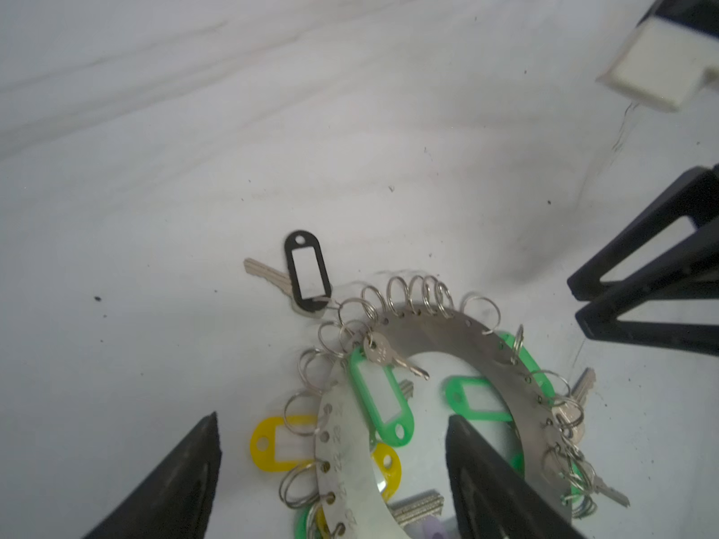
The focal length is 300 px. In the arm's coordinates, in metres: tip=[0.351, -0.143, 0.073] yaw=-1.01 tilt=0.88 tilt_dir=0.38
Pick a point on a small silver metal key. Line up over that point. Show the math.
Small silver metal key: at (380, 352)
Where the gripper would land: (301, 421)
Error right in the image ≈ 0.043 m
Error up in the image ≈ 0.033 m
Image right, in the arm's axes = (cos(yaw), sin(yaw)) = (cos(-1.01), sin(-1.01)) = (0.532, -0.847)
Image up, in the arm's axes = (-sin(yaw), cos(yaw)) = (0.847, 0.532)
Move = error right × image right + error up × image up = 0.043 × (0.532, -0.847) + 0.033 × (0.847, 0.532) = (0.051, -0.019) m
Goal = tip + move = (0.351, -0.143) + (0.051, -0.019) = (0.402, -0.162) m
Distance to move = √(0.051² + (-0.019)²) = 0.054 m
Lined up before moving (within 0.02 m)? 0.054 ≥ 0.02, so no
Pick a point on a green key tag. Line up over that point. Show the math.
Green key tag: at (396, 427)
Where the gripper would land: (301, 421)
Error right in the image ≈ 0.049 m
Error up in the image ≈ -0.003 m
Image right, in the arm's axes = (cos(yaw), sin(yaw)) = (cos(-1.01), sin(-1.01)) = (0.532, -0.847)
Image up, in the arm's axes = (-sin(yaw), cos(yaw)) = (0.847, 0.532)
Move = error right × image right + error up × image up = 0.049 × (0.532, -0.847) + (-0.003) × (0.847, 0.532) = (0.024, -0.043) m
Goal = tip + move = (0.351, -0.143) + (0.024, -0.043) = (0.375, -0.186) m
Distance to move = √(0.024² + (-0.043)²) = 0.049 m
Lined up before moving (within 0.02 m)? 0.049 ≥ 0.02, so no
